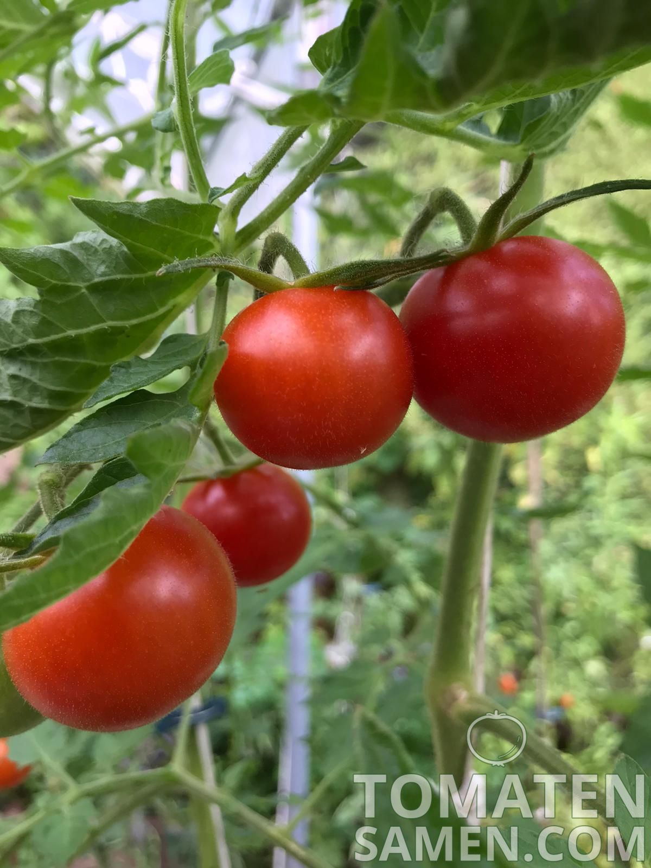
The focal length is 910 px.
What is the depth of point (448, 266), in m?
0.182
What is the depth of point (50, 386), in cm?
17.6
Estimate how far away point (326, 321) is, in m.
0.164
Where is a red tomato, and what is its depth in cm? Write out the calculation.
Location: (515, 338)
Endpoints: (416, 377), (619, 299)
Span in the image = √((619 − 416)² + (377 − 299)²) = 217 px
Physical span ≈ 4.2 cm
Depth = focal length × physical span / span in the image = 910 × 4.2 / 217 = 17.6 cm
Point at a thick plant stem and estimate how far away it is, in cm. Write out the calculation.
Location: (459, 604)
Endpoints: (441, 773), (480, 442)
Span in the image = √((480 − 441)² + (773 − 442)²) = 333 px
Physical span ≈ 9.5 cm
Depth = focal length × physical span / span in the image = 910 × 9.5 / 333 = 26.0 cm
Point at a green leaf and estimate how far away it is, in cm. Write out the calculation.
Location: (118, 426)
Endpoints: (40, 461), (187, 395)
Span in the image = √((187 − 40)² + (461 − 395)²) = 161 px
Physical span ≈ 2.9 cm
Depth = focal length × physical span / span in the image = 910 × 2.9 / 161 = 16.4 cm
